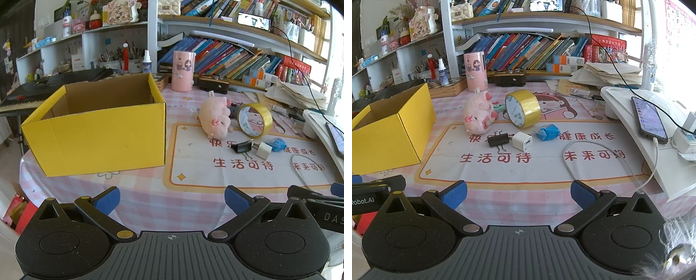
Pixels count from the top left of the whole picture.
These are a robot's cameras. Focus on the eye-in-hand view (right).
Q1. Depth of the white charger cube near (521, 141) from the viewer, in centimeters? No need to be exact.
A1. The white charger cube near (521, 141) sits about 30 centimeters away.

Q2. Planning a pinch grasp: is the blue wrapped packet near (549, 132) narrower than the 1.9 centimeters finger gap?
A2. no

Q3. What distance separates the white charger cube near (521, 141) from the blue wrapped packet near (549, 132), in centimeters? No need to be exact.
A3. The distance is about 6 centimeters.

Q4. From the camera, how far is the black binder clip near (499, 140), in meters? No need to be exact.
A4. Looks like 0.32 meters.

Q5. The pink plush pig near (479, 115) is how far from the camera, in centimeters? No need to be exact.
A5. Roughly 33 centimeters from the viewpoint.

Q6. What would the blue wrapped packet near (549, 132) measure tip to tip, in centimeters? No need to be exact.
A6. around 5 centimeters

